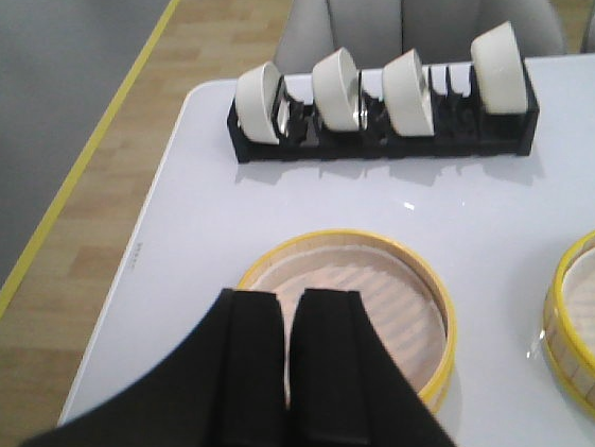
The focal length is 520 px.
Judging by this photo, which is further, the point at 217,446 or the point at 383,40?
the point at 383,40

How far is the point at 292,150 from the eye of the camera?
0.743 meters

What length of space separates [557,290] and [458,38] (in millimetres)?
612

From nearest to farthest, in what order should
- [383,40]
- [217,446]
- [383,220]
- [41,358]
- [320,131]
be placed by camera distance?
[217,446] < [383,220] < [320,131] < [383,40] < [41,358]

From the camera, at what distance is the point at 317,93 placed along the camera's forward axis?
0.693 metres

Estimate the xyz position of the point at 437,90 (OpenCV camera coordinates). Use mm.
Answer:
(215, -204, 801)

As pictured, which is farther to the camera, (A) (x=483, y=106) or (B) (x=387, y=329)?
(A) (x=483, y=106)

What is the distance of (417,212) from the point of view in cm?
65.9

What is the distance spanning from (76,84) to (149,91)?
1.155ft

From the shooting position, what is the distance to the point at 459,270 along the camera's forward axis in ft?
1.964

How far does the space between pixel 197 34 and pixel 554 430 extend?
8.761ft

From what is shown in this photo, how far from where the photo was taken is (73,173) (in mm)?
2066

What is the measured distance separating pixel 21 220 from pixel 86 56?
81.5cm

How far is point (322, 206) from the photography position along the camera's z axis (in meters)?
0.690

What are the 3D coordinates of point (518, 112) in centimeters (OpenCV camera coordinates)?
(28.0, -14.2, 66.7)

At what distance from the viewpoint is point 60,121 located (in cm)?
205.0

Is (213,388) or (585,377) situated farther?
(585,377)

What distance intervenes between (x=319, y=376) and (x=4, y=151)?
198.1cm

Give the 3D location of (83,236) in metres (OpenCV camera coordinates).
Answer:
(-0.759, 0.045, 1.841)

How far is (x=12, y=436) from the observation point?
137.9cm

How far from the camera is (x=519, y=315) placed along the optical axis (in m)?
0.550

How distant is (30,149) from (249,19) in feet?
4.607

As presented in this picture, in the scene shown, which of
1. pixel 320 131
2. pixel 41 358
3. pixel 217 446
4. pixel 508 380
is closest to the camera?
pixel 217 446
